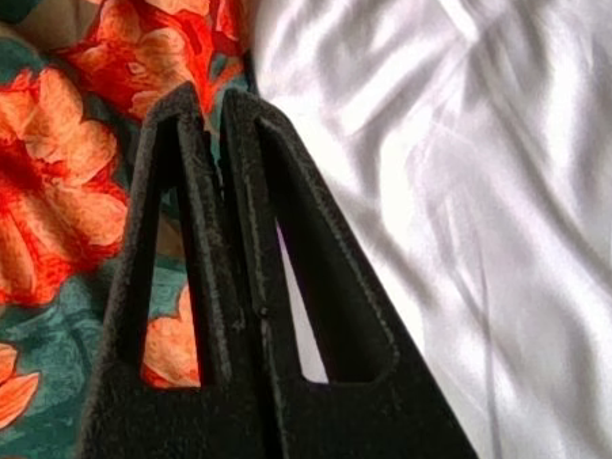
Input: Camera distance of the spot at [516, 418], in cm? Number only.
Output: 29.2
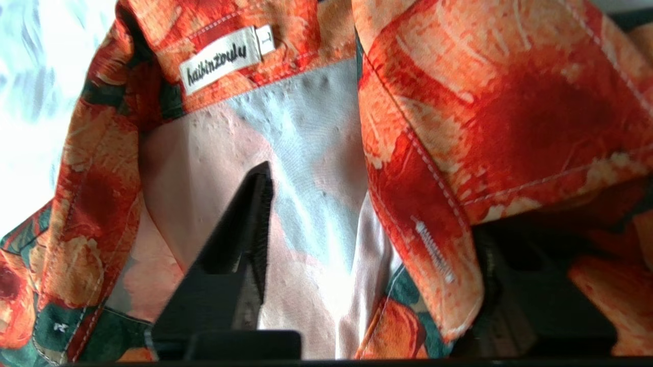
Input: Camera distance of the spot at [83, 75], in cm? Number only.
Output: 23.2
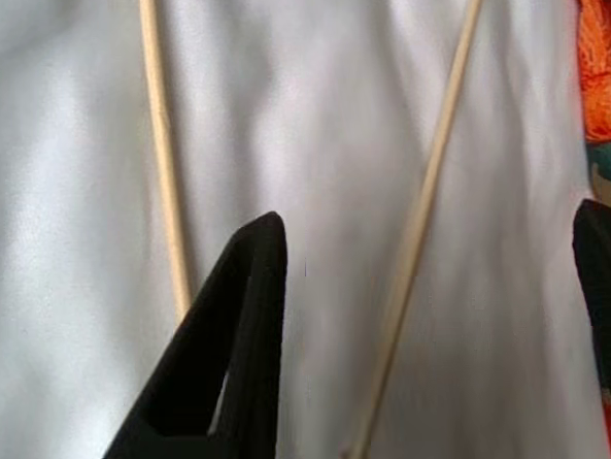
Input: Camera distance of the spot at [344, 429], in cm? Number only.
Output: 18.4
